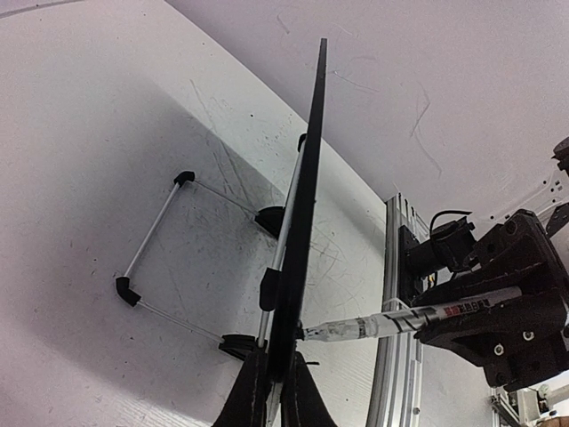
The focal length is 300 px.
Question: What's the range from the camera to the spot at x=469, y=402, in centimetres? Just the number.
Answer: 46.4

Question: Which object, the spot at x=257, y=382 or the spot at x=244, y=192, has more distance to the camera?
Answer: spot at x=244, y=192

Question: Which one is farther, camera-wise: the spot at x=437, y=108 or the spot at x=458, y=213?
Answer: spot at x=458, y=213

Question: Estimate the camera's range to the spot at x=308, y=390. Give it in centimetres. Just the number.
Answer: 6.7

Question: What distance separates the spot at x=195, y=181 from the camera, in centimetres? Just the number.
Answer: 32.9

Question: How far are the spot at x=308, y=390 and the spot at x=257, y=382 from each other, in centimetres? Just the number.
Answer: 1.4

